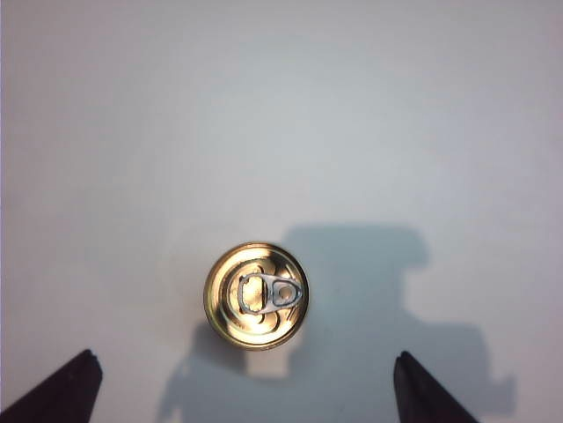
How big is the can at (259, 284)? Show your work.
True size ≈ 5.4 cm
Edge pixels: (239, 346), (273, 245)
Size in pixels = √((273 − 239)² + (346 − 245)²) = 107 px
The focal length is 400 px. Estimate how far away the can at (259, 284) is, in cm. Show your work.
Depth = focal length × true size ÷ size in pixels = 400 × 5.4 ÷ 107 = 20.2 cm
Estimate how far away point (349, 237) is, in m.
0.25
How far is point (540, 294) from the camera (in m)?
0.23
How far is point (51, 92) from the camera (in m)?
0.29
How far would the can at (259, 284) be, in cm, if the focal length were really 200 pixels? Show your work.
Depth = focal length × true size ÷ size in pixels = 200 × 5.4 ÷ 107 = 10.1 cm
